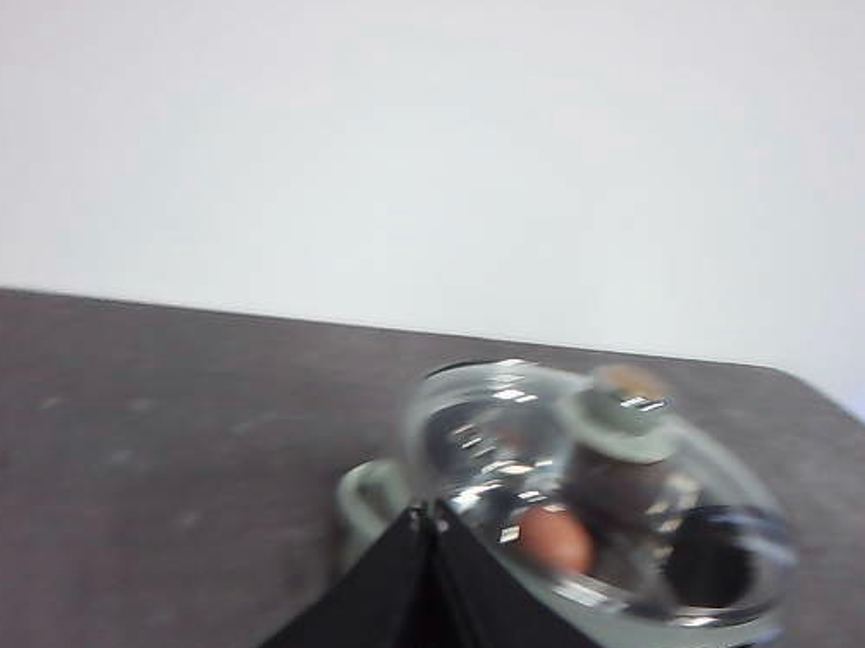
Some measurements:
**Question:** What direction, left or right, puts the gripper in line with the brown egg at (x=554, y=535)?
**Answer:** Right

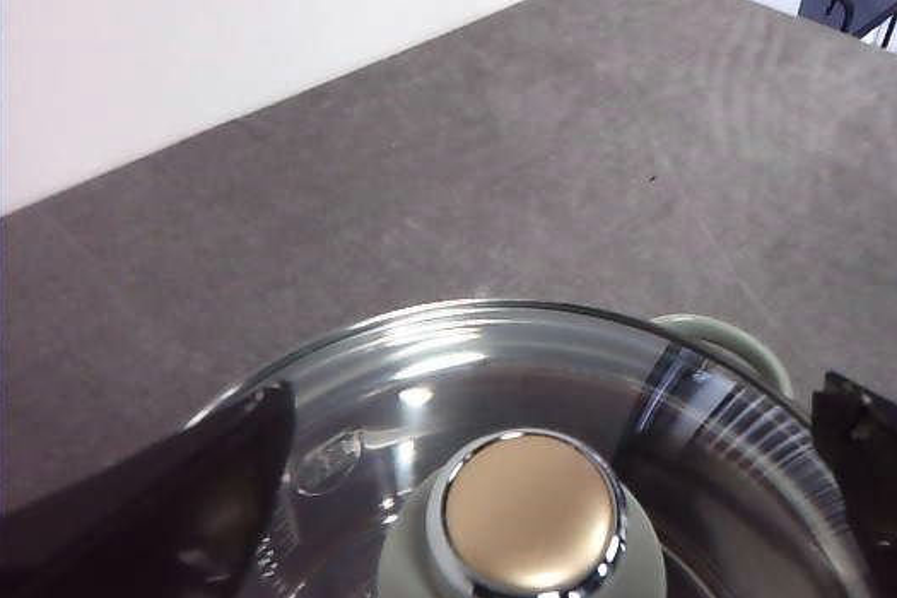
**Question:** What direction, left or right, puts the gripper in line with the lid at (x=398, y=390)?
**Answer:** Left

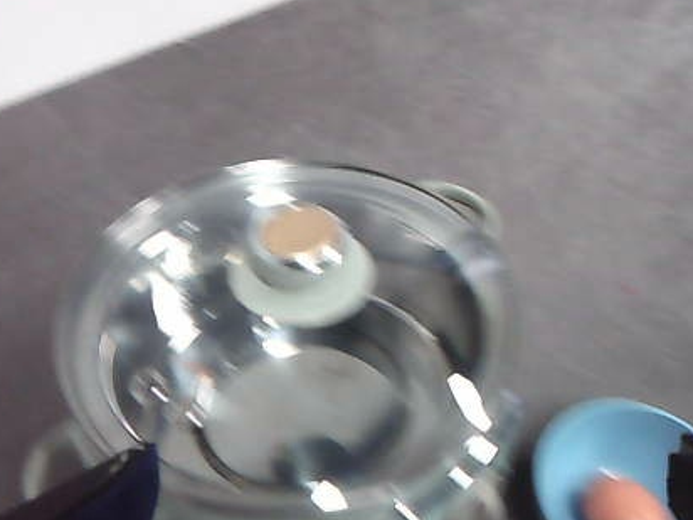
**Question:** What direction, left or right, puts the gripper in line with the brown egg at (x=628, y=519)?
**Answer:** Right

